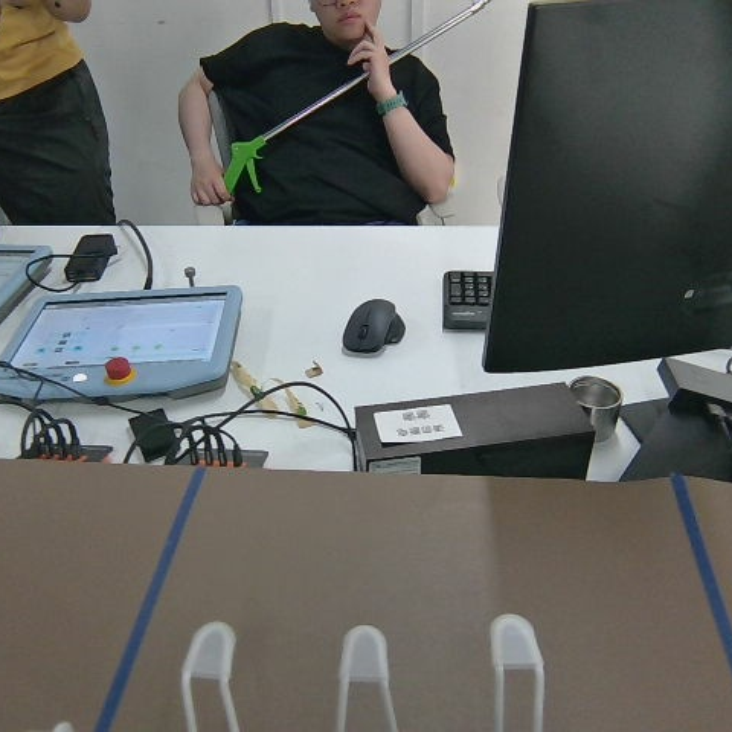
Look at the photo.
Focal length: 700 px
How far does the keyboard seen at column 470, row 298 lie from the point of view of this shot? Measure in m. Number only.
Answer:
0.975
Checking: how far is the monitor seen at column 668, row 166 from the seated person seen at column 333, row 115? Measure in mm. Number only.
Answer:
1124
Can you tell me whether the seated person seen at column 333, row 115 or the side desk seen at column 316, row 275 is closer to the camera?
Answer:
side desk
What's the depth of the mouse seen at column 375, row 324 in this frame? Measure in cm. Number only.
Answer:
91.2
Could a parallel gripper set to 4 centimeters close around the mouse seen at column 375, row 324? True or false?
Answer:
False
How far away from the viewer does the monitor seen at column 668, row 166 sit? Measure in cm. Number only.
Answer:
53.3
